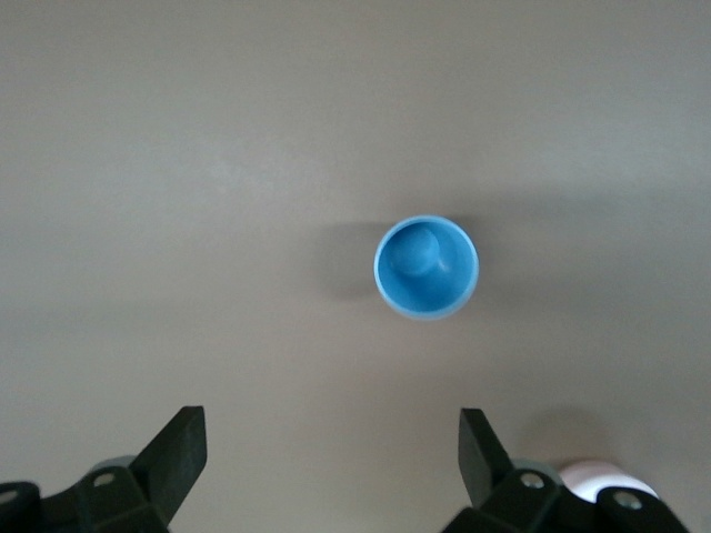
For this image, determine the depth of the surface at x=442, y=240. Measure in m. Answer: 0.416m
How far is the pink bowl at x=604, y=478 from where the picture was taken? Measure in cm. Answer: 45.4cm
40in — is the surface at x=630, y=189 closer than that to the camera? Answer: yes
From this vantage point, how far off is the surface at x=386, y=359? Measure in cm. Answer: 46.0cm
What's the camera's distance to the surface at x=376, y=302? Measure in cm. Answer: 45.0cm
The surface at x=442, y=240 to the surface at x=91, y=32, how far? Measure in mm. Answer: 392mm
